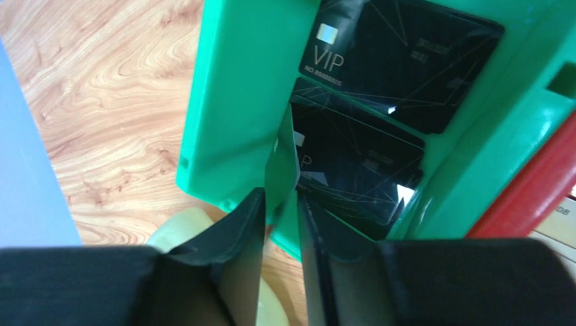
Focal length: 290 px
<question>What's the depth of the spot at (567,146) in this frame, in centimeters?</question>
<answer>The spot at (567,146) sits about 7.1 cm away.</answer>
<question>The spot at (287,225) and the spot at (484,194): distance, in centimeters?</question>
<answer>About 11.2 cm apart.</answer>
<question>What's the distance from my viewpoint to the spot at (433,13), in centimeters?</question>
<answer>Somewhere near 13.7 cm.</answer>
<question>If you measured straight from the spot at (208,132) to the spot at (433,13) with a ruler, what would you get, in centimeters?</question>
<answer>Just about 12.2 cm.</answer>
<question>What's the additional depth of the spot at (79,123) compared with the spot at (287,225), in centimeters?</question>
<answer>Approximately 18.6 cm.</answer>
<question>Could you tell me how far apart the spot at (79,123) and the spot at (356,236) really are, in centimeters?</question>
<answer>It comes to 39.9 cm.</answer>
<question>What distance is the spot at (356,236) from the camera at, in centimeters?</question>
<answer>Somewhere near 8.5 cm.</answer>
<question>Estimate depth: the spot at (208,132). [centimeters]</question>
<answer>Somewhere near 14.4 cm.</answer>
